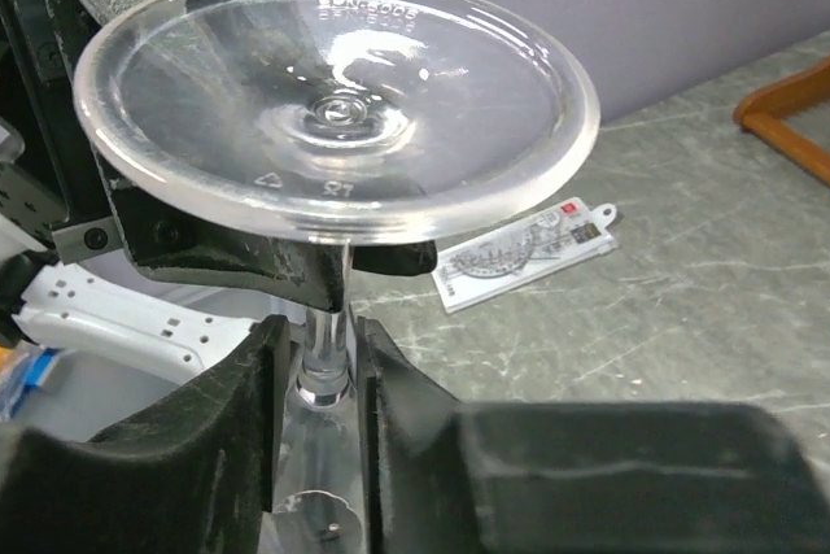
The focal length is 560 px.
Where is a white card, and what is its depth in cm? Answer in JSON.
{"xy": [524, 251], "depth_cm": 57.4}
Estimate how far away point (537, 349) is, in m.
0.50
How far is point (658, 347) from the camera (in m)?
0.46
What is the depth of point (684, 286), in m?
0.49
